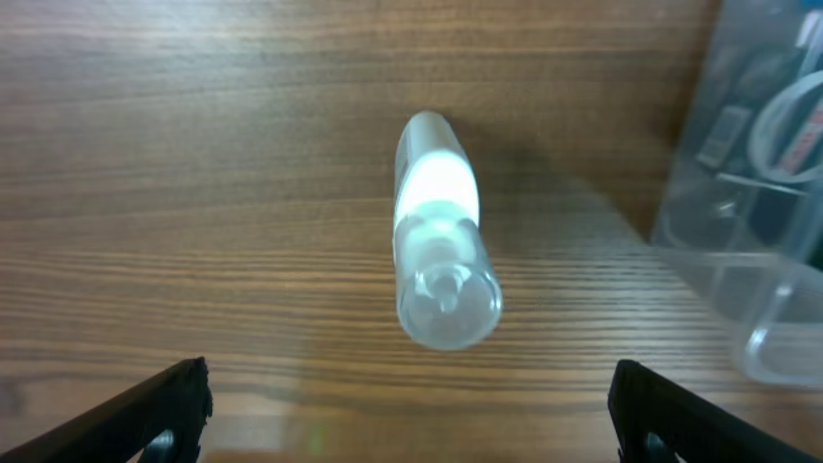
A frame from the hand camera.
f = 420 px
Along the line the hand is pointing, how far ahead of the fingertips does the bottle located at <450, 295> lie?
approx. 2.5 cm

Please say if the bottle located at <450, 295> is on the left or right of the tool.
right

